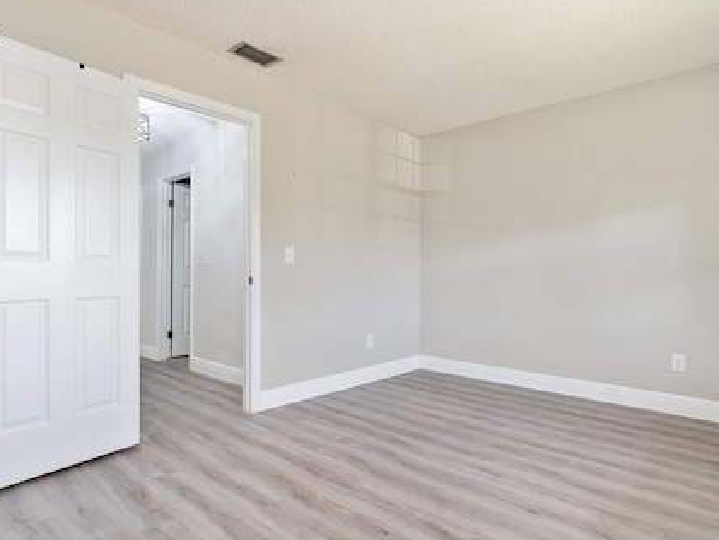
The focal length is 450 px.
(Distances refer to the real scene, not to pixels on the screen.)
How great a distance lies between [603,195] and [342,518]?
121 inches

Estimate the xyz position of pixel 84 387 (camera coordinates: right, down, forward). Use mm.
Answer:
(-1425, 616, 2388)

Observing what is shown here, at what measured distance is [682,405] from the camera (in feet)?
10.1

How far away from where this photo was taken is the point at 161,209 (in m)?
5.32

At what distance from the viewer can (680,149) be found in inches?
125

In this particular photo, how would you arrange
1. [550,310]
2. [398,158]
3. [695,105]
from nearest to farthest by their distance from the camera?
1. [695,105]
2. [550,310]
3. [398,158]

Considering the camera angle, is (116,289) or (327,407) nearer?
(116,289)

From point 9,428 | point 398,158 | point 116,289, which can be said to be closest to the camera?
point 9,428

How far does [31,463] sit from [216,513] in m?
1.00

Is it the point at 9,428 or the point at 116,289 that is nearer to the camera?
the point at 9,428

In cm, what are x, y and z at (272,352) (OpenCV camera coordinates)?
(-65, 64, 343)

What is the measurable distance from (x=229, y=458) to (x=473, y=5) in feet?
9.10

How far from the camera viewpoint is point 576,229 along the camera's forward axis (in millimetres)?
3658

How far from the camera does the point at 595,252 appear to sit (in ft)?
11.6

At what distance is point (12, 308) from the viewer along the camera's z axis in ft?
7.08

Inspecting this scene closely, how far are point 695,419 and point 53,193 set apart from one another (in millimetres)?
4128

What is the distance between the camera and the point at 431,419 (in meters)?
3.09

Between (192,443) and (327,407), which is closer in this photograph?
(192,443)

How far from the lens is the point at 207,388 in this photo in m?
3.97

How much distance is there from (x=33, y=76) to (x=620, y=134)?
3.76 meters

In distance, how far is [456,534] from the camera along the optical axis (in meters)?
1.70

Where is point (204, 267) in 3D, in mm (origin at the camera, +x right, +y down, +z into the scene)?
(-1591, -14, 4742)

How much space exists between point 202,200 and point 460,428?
3.37 metres
